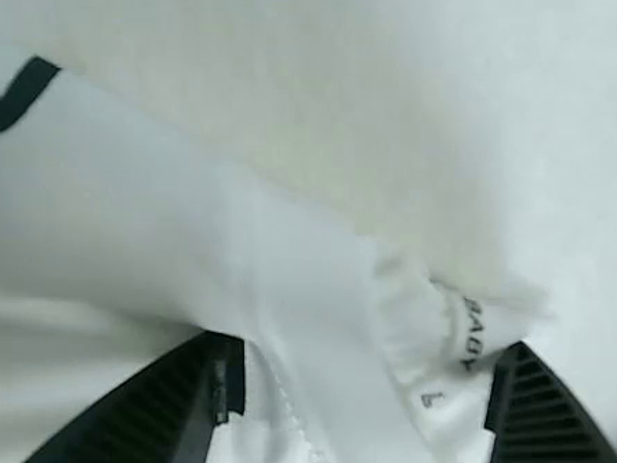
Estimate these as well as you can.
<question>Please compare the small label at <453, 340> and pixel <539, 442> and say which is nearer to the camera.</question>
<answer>pixel <539, 442></answer>
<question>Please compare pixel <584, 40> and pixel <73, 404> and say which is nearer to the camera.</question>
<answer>pixel <584, 40></answer>
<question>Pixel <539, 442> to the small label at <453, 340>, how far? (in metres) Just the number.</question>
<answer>0.032</answer>
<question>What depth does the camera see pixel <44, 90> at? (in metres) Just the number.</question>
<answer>0.107</answer>
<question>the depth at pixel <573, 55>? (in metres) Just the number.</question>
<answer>0.110</answer>
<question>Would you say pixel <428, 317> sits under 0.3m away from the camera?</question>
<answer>yes</answer>
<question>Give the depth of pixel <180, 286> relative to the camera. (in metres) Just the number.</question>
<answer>0.121</answer>
